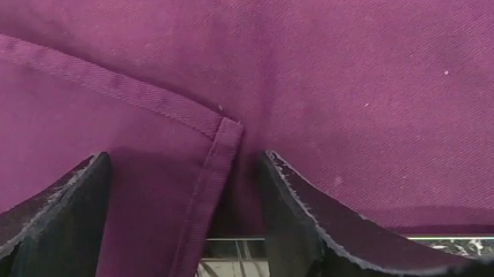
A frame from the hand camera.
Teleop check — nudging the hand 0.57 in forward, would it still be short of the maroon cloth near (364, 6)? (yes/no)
Yes.
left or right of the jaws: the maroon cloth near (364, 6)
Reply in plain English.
Compared with the jaws, the maroon cloth near (364, 6) is off to the right.
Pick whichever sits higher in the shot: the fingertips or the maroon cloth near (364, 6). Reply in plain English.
The maroon cloth near (364, 6) is higher in the shot.
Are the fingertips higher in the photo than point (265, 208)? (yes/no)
Yes.
